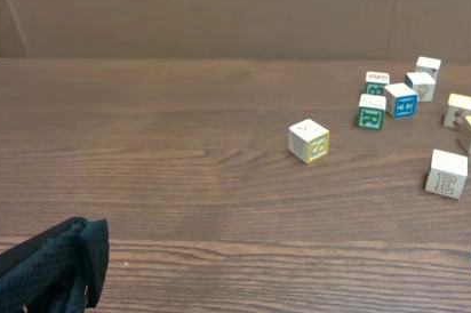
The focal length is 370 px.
If the robot turns its camera a little to the right, does the cream cube seen at x=462, y=103 move toward the middle of the view?
[A] yes
[B] no
A
If a caption for this image read 'the cream cube seen at x=462, y=103 is on the left, the white printed cube seen at x=306, y=134 is on the right', would the caption contain an error?
[A] no
[B] yes
B
